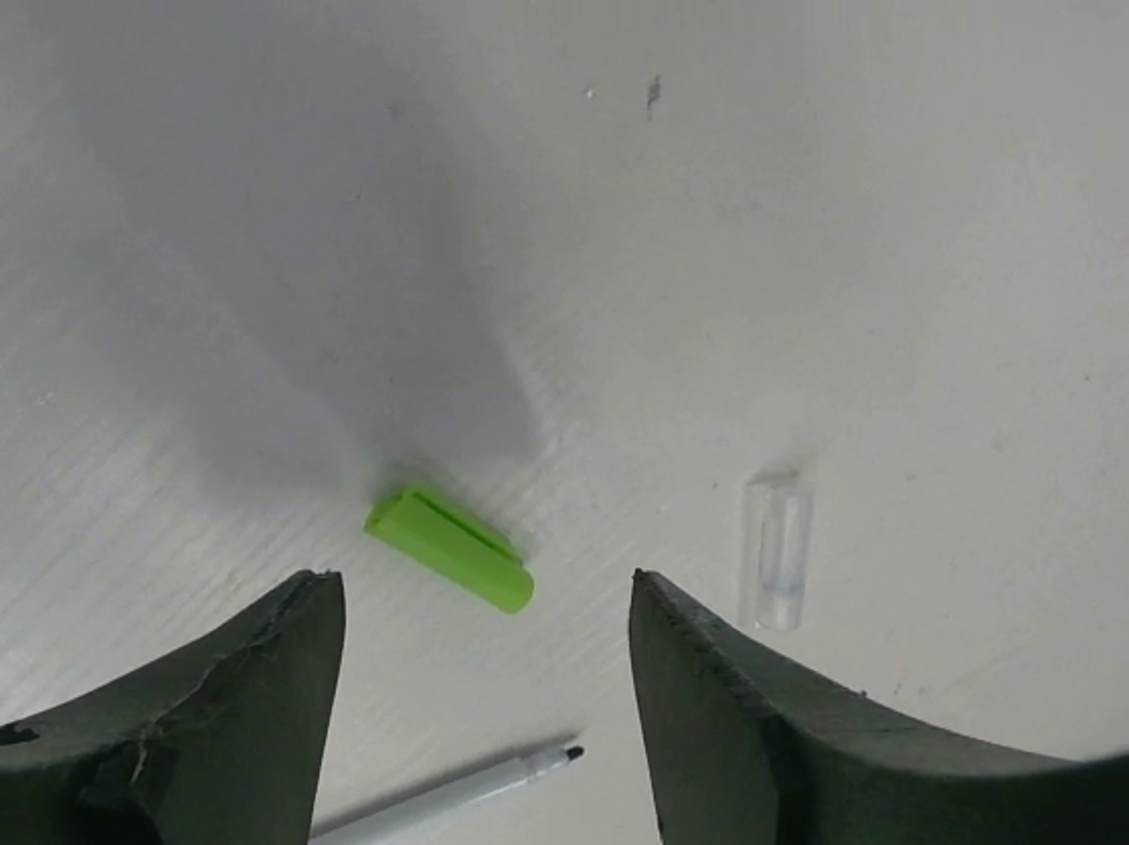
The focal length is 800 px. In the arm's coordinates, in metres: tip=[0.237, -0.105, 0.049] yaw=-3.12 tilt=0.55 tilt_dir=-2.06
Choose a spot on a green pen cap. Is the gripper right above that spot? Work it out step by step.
Green pen cap: pixel (421, 524)
Spot straight below the gripper: (448, 527)
Gap right in the picture ≈ -0.006 m
Gap up in the picture ≈ 0.001 m
Picture right, in the arm's axes = (cos(yaw), sin(yaw)) = (cos(-3.12), sin(-3.12)) = (-1.000, -0.022)
Picture up, in the arm's axes = (-sin(yaw), cos(yaw)) = (0.022, -1.000)
Move = gap right × picture right + gap up × picture up = -0.006 × (-1.000, -0.022) + 0.001 × (0.022, -1.000) = (0.006, -0.001) m
New position = tip + move = (0.237, -0.105) + (0.006, -0.001) = (0.243, -0.106) m
Length of the move = √(0.006² + (-0.001)²) = 0.006 m
Lined up (within 0.02 m)? 0.006 < 0.02, so yes
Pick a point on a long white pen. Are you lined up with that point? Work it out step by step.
Long white pen: pixel (425, 809)
Spot straight below the gripper: (448, 527)
Gap right in the picture ≈ -0.007 m
Gap up in the picture ≈ -0.084 m
Picture right, in the arm's axes = (cos(yaw), sin(yaw)) = (cos(-3.12), sin(-3.12)) = (-1.000, -0.022)
Picture up, in the arm's axes = (-sin(yaw), cos(yaw)) = (0.022, -1.000)
Move = gap right × picture right + gap up × picture up = -0.007 × (-1.000, -0.022) + (-0.084) × (0.022, -1.000) = (0.005, 0.084) m
New position = tip + move = (0.237, -0.105) + (0.005, 0.084) = (0.242, -0.021) m
Length of the move = √(0.005² + 0.084²) = 0.084 m
Lined up (within 0.02 m)? 0.084 ≥ 0.02, so no
